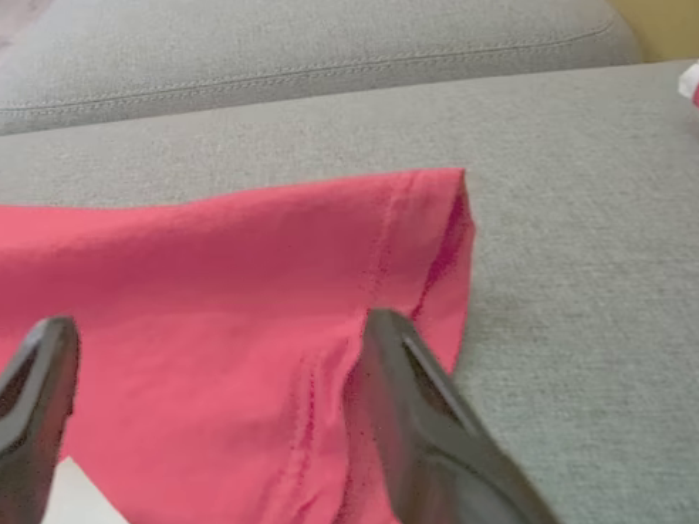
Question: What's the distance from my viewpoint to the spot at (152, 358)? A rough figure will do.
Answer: Estimated at 0.20m.

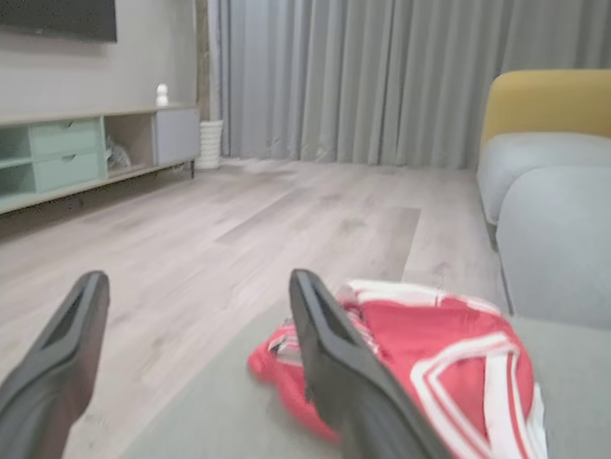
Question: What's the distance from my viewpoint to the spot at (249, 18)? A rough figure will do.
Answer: Estimated at 3.91m.

